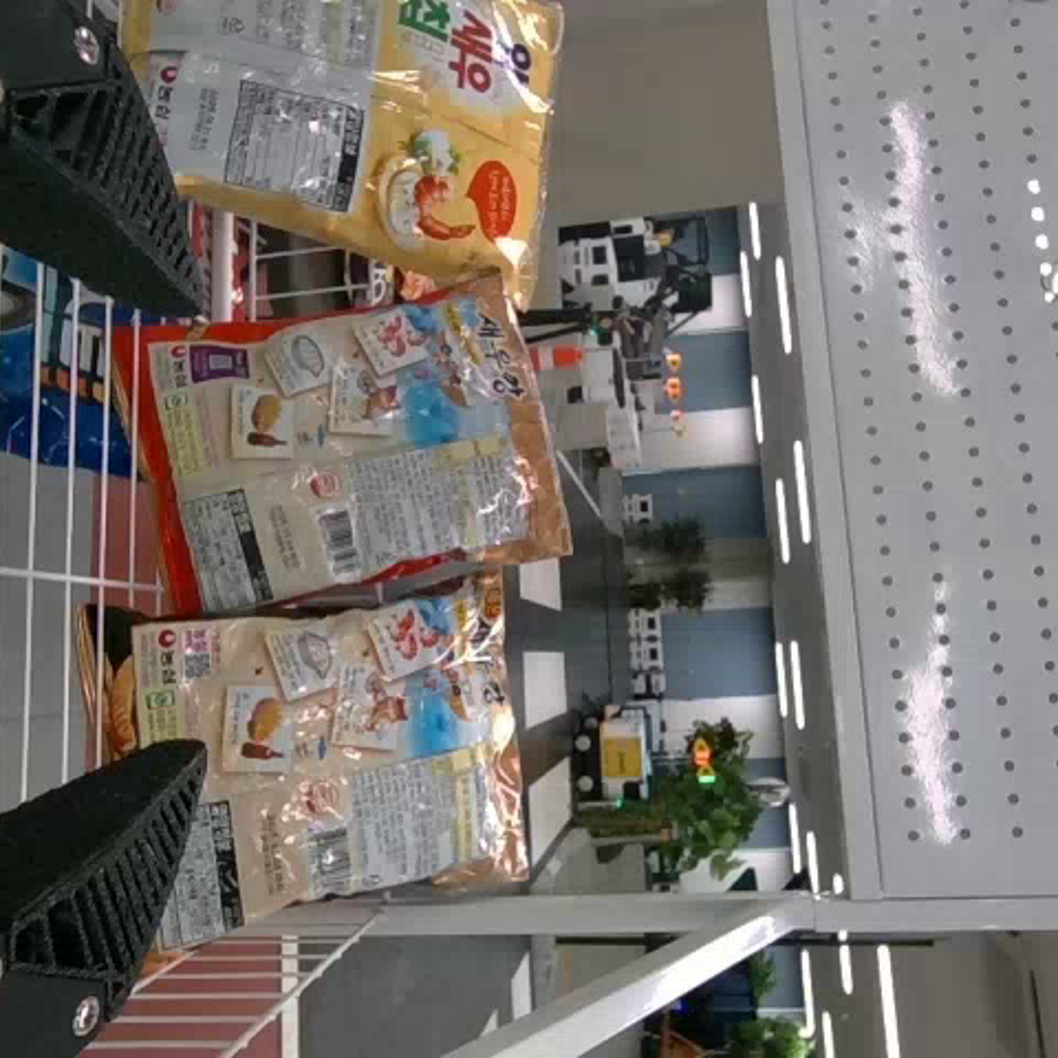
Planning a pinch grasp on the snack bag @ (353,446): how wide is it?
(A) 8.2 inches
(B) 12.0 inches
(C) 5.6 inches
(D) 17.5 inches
(C)
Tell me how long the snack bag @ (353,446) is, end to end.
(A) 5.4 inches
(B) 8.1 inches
(B)
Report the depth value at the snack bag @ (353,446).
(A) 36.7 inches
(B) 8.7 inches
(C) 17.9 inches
(C)
